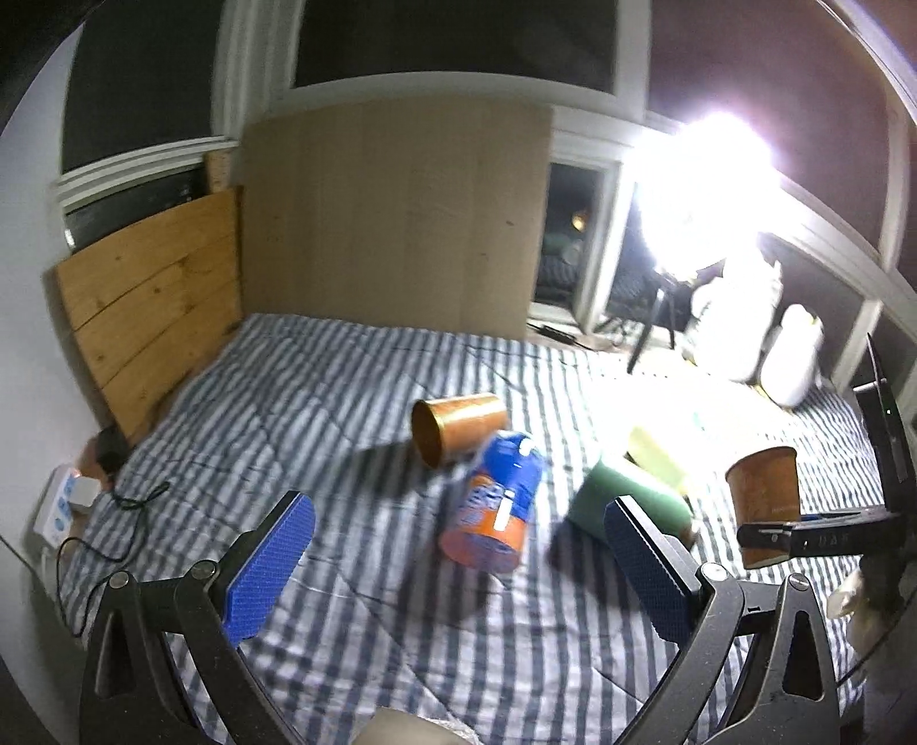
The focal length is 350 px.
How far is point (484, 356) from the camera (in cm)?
54.0
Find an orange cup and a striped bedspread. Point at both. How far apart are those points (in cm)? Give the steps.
Orange cup: at (447, 428), depth: about 32.7 cm
Striped bedspread: at (545, 653), depth: about 21.4 cm
Offset across the image: about 18.8 cm
Depth offset = 32.7 - 21.4 = 11.3 cm
Distance = sqrt(offset across the image^2 + depth offset^2) = sqrt(18.8^2 + 11.3^2) = 21.9 cm
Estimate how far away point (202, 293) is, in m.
0.490
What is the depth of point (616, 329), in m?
0.658
